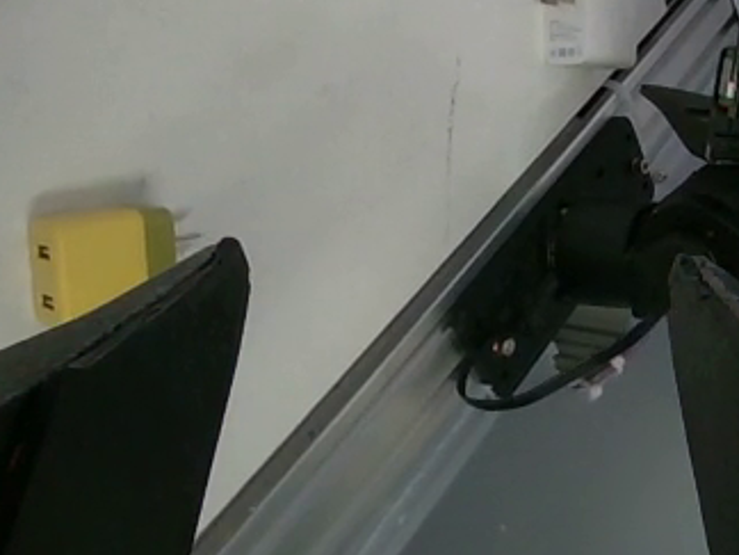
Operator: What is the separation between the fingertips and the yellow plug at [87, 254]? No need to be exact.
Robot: 0.22 m, roughly.
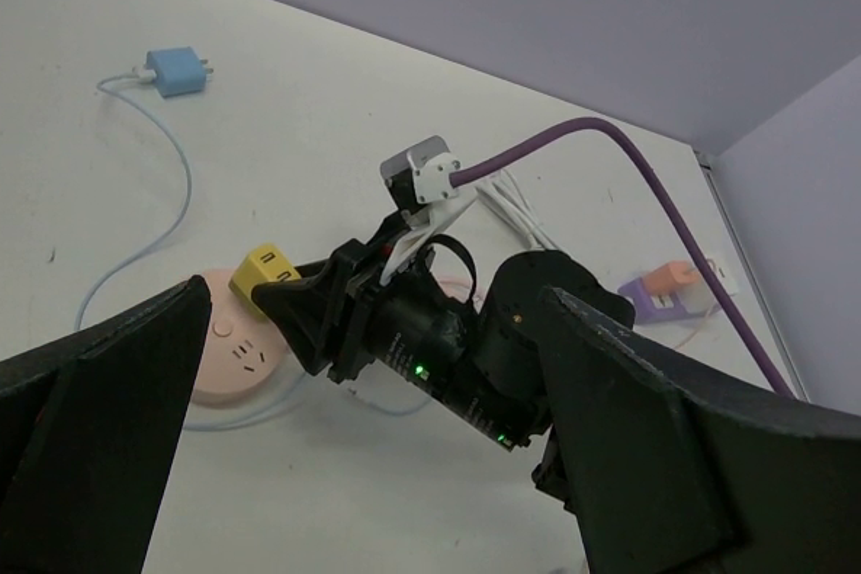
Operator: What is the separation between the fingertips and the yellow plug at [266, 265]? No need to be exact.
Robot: 0.28 m, roughly.
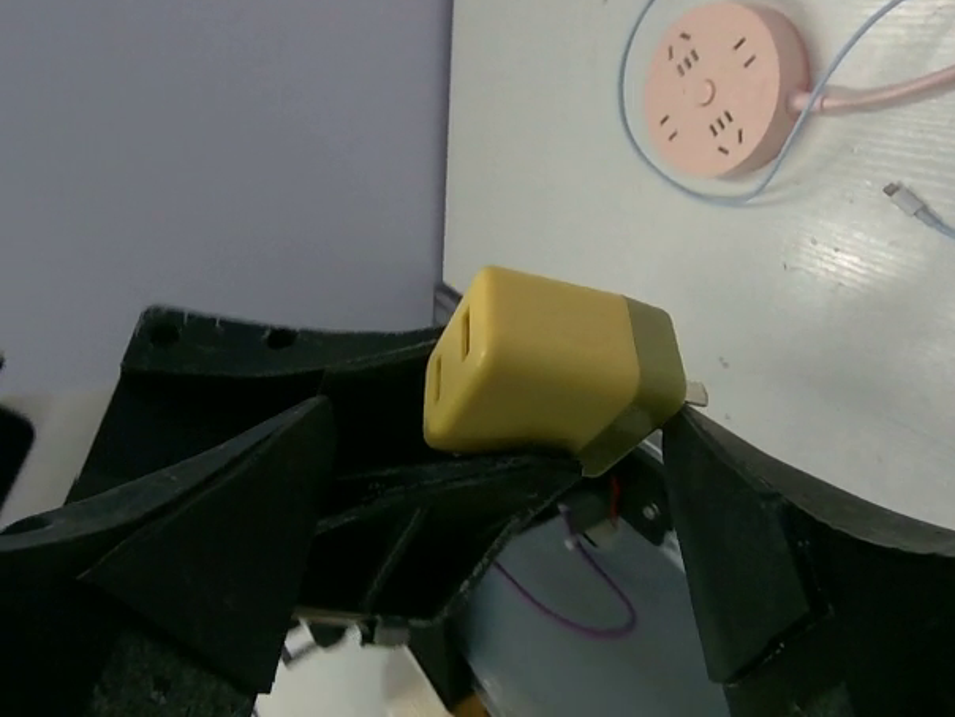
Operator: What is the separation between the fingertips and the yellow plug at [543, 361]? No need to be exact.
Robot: 0.04 m, roughly.
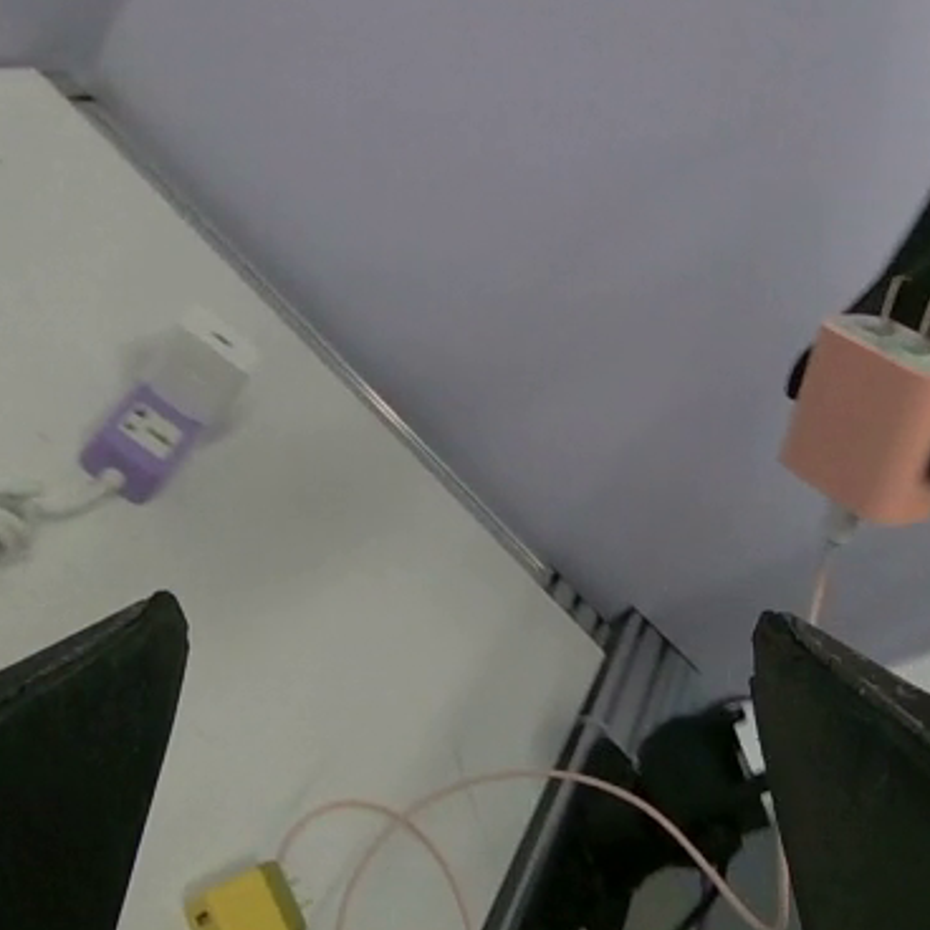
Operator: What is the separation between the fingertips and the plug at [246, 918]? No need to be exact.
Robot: 0.40 m, roughly.
